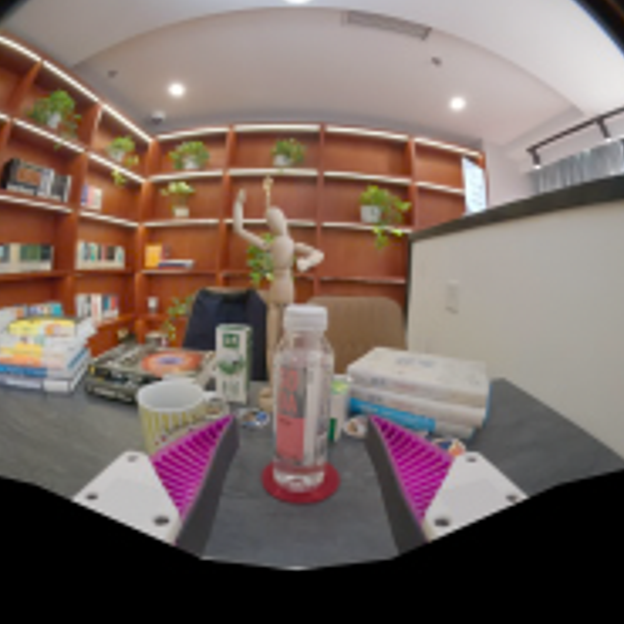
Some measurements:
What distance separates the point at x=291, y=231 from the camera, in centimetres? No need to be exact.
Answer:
240 centimetres.
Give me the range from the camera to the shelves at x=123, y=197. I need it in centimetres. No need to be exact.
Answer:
211 centimetres.
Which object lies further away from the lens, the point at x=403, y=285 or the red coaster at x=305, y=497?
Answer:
The point at x=403, y=285.
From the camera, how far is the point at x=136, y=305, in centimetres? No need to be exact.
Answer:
236 centimetres.
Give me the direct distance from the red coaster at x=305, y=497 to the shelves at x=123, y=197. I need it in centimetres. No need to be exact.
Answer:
279 centimetres.
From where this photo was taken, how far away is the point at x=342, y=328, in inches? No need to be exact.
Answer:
42 inches.
